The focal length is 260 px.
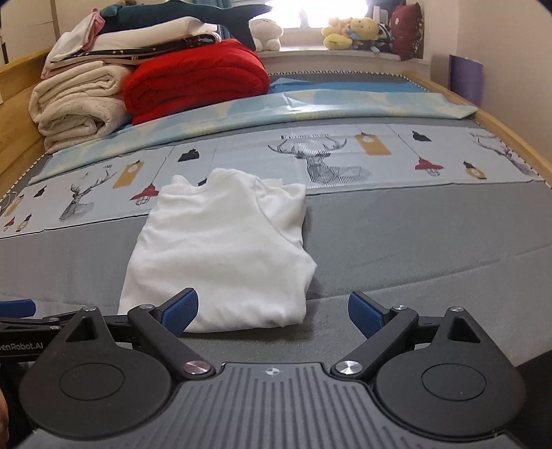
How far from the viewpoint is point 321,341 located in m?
0.26

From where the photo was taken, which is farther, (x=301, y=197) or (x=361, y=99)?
(x=361, y=99)

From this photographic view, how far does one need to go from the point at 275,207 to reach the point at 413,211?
9.25 inches

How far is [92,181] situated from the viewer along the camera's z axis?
1.963 feet

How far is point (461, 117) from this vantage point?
68.6cm

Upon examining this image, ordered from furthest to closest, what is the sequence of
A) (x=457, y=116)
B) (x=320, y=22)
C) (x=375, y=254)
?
1. (x=320, y=22)
2. (x=457, y=116)
3. (x=375, y=254)

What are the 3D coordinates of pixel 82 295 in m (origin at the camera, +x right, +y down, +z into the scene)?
(-0.307, 0.100, 0.323)

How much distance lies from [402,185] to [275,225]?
0.28m

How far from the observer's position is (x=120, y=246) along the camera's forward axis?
394mm

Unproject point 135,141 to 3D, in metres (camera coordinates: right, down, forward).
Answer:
(-0.465, -0.307, 0.743)

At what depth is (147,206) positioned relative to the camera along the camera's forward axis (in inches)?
18.27

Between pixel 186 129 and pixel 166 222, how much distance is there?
503 millimetres

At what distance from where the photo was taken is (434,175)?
0.46 metres

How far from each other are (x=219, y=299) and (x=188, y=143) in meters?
0.55

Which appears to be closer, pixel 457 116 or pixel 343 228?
pixel 343 228

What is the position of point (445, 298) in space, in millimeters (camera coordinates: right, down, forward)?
(218, 82, 267)

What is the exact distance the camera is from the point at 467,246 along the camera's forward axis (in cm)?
31.8

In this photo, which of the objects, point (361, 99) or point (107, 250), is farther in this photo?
point (361, 99)

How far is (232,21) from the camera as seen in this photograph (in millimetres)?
799

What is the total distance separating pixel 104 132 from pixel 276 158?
808 mm

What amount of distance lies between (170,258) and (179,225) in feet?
0.20

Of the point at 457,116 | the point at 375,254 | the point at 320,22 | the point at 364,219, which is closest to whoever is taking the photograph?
the point at 375,254

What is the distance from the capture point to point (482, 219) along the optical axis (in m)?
0.35
